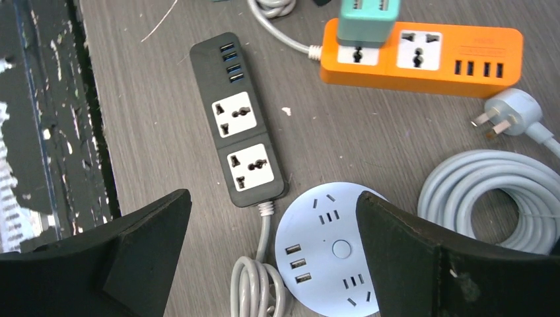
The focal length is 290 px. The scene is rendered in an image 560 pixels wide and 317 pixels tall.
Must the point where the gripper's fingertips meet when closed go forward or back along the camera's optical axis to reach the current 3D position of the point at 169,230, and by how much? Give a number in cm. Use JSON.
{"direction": "back", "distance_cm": 2.8}

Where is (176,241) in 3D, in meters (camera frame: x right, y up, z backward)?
(-0.046, -0.036, -0.130)

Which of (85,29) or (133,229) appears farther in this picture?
(85,29)

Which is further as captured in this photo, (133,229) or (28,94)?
(28,94)

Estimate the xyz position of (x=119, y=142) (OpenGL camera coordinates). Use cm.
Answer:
(-16.5, 2.0, -29.8)

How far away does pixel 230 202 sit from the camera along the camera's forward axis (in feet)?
0.90

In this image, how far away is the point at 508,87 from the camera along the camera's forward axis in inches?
9.73

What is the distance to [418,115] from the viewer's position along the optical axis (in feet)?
0.85

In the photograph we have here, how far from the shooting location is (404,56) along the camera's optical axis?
23.8 centimetres

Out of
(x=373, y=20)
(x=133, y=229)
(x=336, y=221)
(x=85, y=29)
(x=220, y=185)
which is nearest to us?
(x=133, y=229)

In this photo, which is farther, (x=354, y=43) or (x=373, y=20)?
(x=354, y=43)

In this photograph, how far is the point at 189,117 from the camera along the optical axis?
291mm

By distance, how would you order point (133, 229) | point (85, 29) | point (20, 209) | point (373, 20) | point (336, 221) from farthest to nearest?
point (85, 29) → point (20, 209) → point (336, 221) → point (373, 20) → point (133, 229)

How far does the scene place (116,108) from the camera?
303 mm

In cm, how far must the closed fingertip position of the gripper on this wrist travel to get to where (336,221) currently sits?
10.2

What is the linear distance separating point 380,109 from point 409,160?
53 mm

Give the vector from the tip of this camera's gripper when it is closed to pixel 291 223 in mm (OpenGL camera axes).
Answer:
(15, -33, -87)

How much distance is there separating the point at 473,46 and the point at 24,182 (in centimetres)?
45.4

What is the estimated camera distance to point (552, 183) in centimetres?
20.4

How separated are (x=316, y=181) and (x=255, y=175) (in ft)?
0.20

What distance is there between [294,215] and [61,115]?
279 millimetres

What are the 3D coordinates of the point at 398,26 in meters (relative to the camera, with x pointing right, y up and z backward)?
(0.104, 0.115, -0.241)

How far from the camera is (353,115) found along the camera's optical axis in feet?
0.88

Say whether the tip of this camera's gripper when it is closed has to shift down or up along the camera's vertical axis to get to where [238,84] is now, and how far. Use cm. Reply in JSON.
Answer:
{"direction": "up", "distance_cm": 8.8}

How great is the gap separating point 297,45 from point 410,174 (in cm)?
15.7

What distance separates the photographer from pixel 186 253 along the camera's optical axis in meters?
0.28

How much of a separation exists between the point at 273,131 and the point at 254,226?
0.303 ft
